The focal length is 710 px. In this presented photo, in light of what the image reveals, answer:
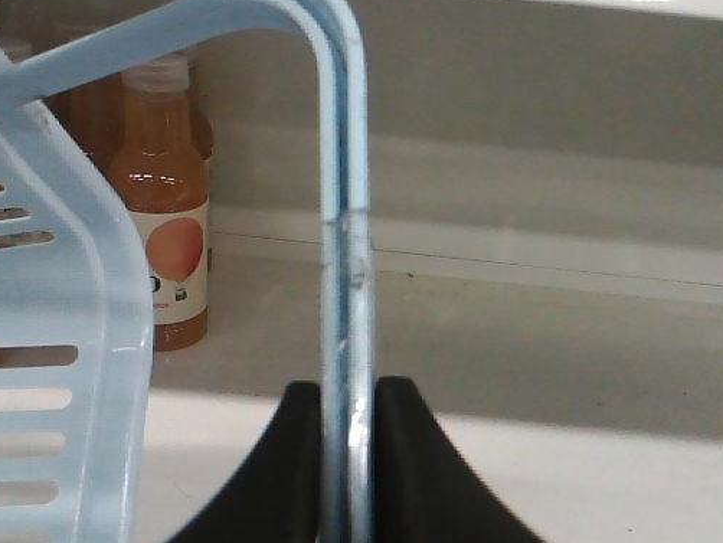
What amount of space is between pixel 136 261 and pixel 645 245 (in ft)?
1.647

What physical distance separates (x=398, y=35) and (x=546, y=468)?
0.311 m

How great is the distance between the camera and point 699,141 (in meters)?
0.558

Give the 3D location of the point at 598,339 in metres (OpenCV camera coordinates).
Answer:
(0.179, 0.051, 0.539)

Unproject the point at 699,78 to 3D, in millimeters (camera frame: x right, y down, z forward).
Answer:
(252, -144, 529)

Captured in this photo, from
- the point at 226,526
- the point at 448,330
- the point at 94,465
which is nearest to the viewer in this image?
the point at 226,526

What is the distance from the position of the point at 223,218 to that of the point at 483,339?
0.238 metres

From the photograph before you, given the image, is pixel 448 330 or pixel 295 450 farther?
pixel 448 330

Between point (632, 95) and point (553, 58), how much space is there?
0.233ft

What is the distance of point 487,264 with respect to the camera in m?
0.607

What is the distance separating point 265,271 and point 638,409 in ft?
0.933

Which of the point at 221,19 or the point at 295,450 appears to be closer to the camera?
the point at 295,450

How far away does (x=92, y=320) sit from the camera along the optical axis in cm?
23.7

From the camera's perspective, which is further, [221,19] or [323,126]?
[221,19]

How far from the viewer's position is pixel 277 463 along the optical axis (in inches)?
3.42

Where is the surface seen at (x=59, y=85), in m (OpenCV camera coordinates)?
(-0.070, -0.043, 0.164)

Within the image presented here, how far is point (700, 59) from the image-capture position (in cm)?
52.3

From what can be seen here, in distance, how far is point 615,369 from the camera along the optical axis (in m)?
0.509

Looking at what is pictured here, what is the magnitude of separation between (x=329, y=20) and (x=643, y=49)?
0.471 meters

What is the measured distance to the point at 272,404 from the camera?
423mm

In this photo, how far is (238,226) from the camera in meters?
0.600

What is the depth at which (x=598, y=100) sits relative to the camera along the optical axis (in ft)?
1.776

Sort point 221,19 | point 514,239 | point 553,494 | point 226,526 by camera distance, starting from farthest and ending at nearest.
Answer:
point 514,239, point 553,494, point 221,19, point 226,526
